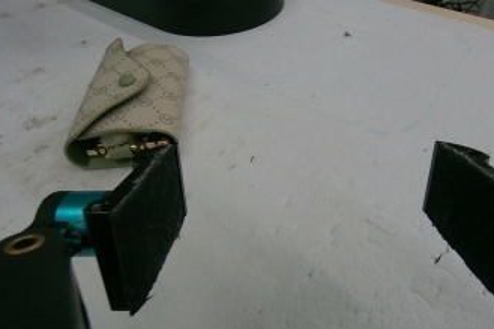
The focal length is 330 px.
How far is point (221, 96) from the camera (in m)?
0.241
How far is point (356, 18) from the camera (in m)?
0.324
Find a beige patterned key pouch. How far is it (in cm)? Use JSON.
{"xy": [129, 111], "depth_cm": 18.8}
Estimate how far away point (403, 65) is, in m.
0.265
